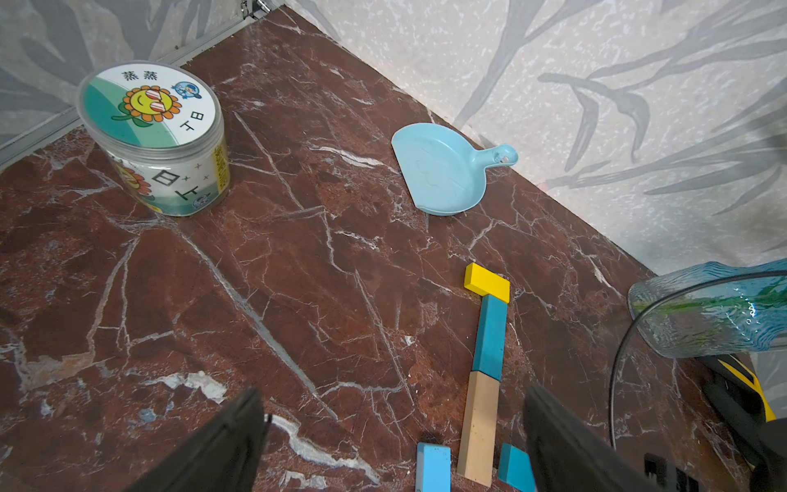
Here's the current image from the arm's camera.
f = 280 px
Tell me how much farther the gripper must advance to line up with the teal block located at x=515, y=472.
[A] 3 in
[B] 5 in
[A] 3 in
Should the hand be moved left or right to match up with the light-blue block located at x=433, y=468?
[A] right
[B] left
[A] right
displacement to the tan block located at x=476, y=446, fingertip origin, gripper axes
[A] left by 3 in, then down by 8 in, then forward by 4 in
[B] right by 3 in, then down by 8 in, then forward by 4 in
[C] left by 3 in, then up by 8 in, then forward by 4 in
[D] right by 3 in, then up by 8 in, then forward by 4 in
[B] right by 3 in, then down by 8 in, then forward by 4 in
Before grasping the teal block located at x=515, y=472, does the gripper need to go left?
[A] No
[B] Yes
[A] No
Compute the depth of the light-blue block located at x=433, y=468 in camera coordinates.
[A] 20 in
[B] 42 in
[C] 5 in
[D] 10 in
[D] 10 in
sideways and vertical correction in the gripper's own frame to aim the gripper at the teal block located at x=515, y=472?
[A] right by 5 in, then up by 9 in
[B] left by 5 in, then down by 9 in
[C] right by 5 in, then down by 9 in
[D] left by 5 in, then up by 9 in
[C] right by 5 in, then down by 9 in
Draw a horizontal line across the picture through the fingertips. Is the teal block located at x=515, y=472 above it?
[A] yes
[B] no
[B] no
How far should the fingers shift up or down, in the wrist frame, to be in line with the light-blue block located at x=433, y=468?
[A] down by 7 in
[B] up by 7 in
[A] down by 7 in
